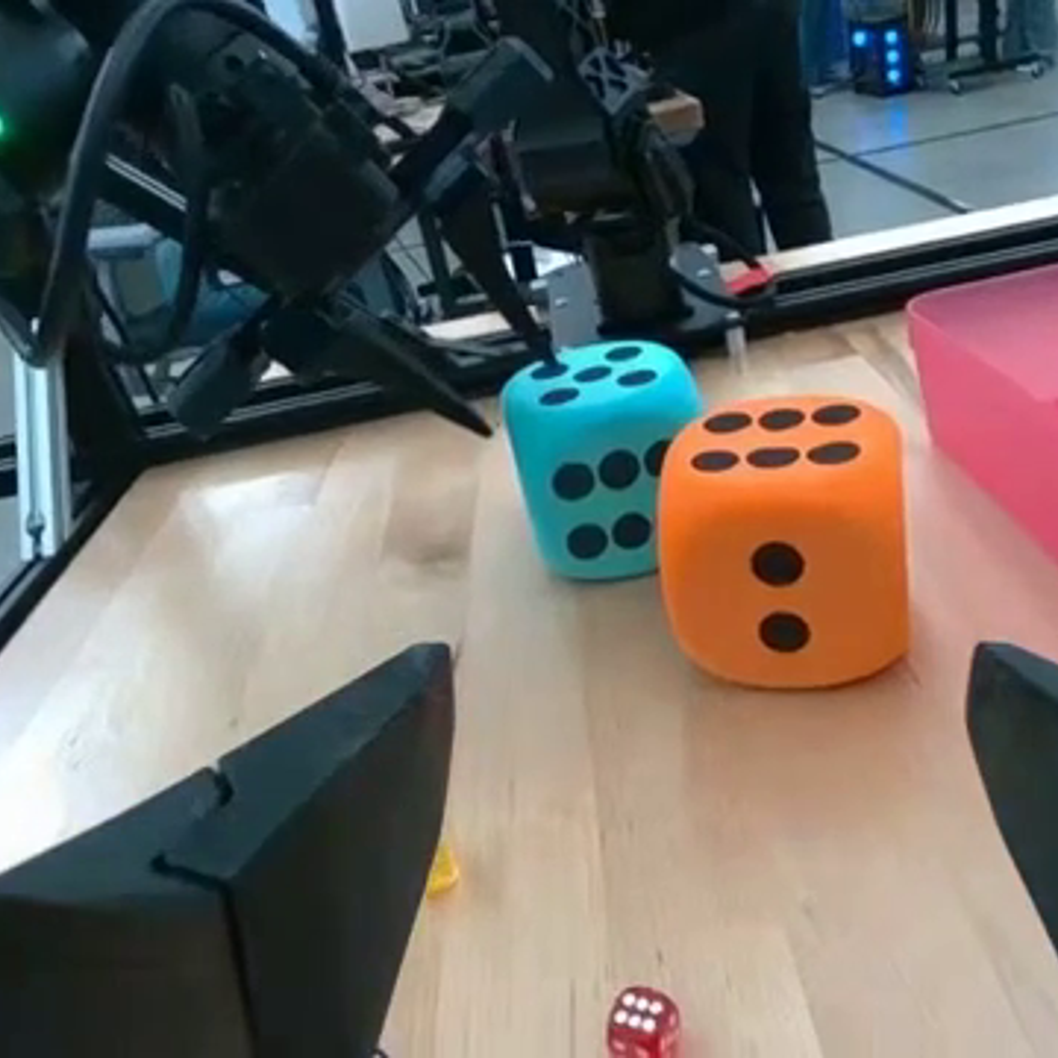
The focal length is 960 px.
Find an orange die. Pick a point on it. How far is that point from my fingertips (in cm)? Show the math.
Where the fingertips would meet: at (727, 684), depth ≈ 10.9 cm
Orange die: at (786, 468), depth ≈ 30.5 cm
Forward = object depth − fingertip depth = 30.5 − 10.9 = 19.6 cm
Right of the fingertips ≈ 3.8 cm
Down from the fingertips ≈ -3.5 cm
Total distance = √(forward² + right² + down²) = √(19.6² + 3.8² + (-3.5)²) = 20.3 cm
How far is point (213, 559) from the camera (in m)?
0.500
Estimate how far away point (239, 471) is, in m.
0.599
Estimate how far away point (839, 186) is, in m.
3.783
